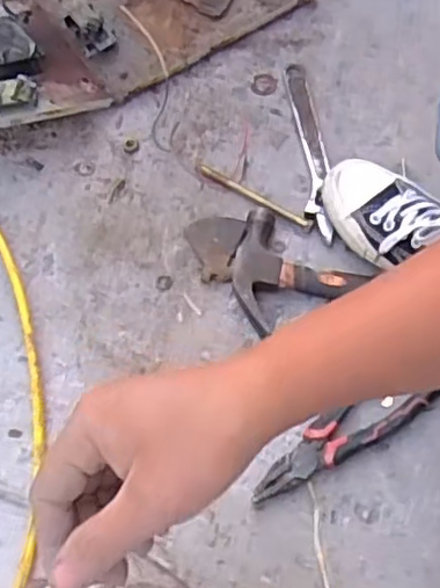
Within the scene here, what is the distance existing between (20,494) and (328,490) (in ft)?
0.836

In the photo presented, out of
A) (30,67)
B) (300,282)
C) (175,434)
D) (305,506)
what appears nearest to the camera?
(175,434)

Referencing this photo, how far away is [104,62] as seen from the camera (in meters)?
0.809

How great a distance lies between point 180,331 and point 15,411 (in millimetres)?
157

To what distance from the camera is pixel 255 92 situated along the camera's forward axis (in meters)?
0.801

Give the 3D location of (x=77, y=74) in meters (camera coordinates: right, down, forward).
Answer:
(-0.163, -0.250, 0.796)

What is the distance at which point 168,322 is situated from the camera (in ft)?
2.263

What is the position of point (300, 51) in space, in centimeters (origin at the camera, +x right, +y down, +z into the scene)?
(9.7, -29.4, 82.6)

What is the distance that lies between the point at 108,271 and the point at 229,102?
24.3cm

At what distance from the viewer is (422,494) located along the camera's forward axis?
2.031 feet

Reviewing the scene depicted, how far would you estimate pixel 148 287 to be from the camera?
27.83 inches

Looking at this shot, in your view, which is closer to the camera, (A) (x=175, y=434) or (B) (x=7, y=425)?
(A) (x=175, y=434)

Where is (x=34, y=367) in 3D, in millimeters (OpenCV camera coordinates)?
(-164, 61, 668)

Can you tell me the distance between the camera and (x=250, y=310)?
2.181 ft

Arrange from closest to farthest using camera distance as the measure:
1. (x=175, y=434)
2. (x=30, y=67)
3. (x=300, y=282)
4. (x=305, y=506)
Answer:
(x=175, y=434)
(x=305, y=506)
(x=300, y=282)
(x=30, y=67)

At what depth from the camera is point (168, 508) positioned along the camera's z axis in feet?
1.071

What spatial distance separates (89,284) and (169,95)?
0.805 ft

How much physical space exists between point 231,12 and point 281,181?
251mm

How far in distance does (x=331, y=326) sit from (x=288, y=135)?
19.12 inches

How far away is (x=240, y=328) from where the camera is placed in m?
0.687

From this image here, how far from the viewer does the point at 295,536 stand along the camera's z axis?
61.4 centimetres

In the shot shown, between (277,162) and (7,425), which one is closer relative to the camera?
(7,425)

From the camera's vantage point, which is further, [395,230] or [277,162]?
[277,162]
